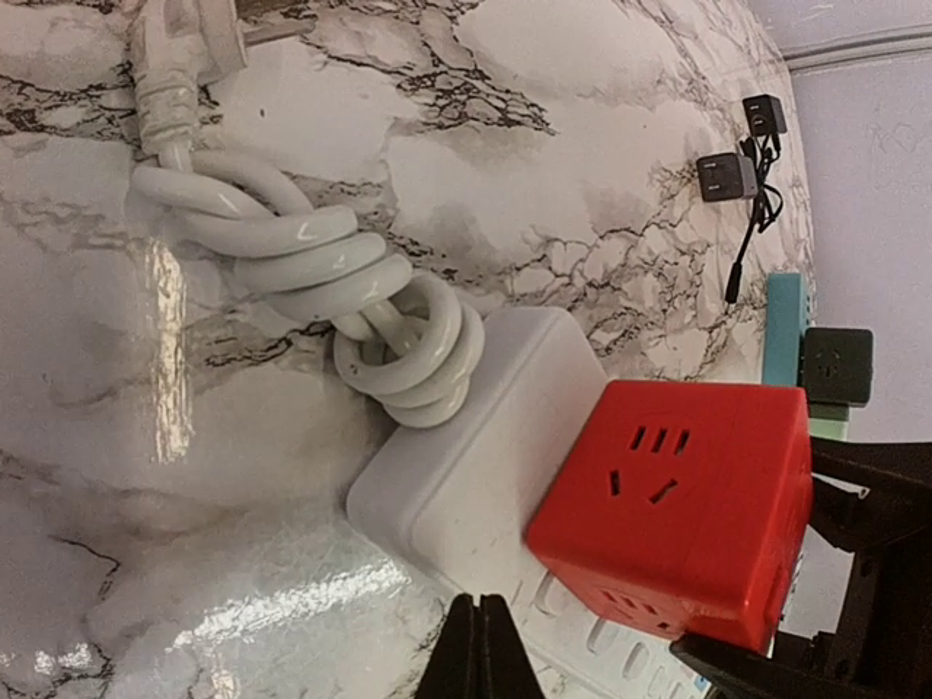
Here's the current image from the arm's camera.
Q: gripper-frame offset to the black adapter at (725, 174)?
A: right by 145 mm; up by 82 mm; forward by 210 mm
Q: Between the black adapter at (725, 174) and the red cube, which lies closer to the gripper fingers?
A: the red cube
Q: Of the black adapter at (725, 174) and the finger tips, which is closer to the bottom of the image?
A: the finger tips
